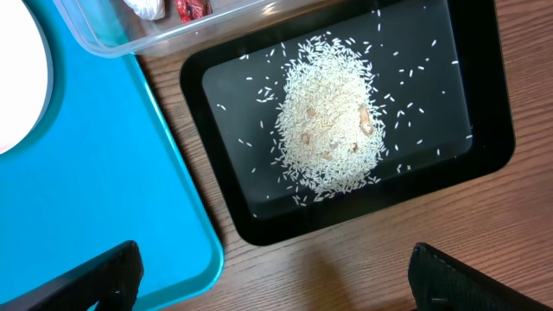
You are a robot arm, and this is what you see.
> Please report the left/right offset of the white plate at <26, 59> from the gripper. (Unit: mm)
Left 232mm
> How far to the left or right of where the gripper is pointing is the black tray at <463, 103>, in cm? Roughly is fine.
Right 19cm
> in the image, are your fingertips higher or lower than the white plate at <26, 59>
Lower
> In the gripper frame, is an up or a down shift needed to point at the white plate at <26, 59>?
Up
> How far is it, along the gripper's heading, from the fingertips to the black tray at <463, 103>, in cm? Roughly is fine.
21cm
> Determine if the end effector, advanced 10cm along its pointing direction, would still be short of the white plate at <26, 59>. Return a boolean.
True
